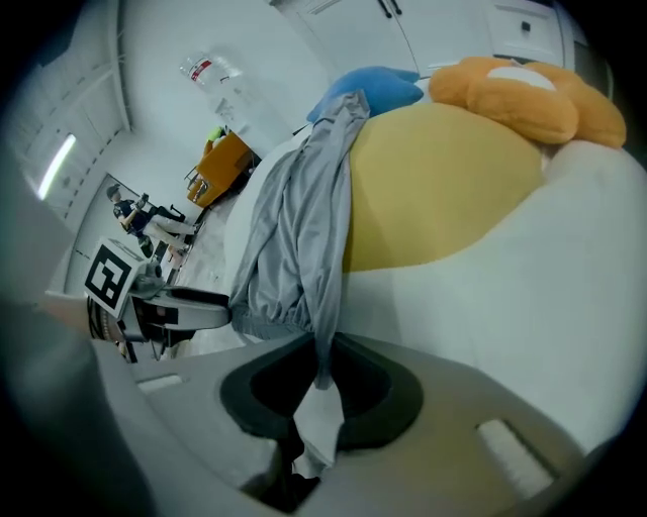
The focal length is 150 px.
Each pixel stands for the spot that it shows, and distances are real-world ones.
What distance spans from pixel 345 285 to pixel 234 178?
1.80 m

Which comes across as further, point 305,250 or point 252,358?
point 305,250

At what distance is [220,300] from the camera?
0.22 m

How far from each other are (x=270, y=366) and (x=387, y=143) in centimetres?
23.2

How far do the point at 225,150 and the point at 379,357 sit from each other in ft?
6.30

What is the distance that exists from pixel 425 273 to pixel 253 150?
1.74 meters

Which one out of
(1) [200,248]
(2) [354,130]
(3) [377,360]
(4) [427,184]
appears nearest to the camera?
(3) [377,360]

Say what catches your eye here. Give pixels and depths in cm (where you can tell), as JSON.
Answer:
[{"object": "yellow-and-orange plush toy", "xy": [454, 173], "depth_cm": 10.0}, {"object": "bottle", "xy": [207, 69]}, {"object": "shorts", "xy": [293, 222]}]

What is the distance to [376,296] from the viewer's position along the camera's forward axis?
11.2 centimetres

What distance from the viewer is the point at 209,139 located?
1.19 m

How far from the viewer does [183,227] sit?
2.04 meters

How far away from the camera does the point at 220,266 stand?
36.99 inches

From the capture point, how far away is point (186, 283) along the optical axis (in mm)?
1407

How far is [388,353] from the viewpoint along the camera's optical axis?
2.68 inches

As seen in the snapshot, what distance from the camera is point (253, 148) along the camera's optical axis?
3.987 ft

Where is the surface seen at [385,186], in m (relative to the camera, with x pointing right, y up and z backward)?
(0.060, 0.070, -0.136)

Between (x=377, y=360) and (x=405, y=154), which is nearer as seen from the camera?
(x=377, y=360)

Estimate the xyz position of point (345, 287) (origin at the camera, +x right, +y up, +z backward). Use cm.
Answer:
(1.8, -2.5, -13.1)
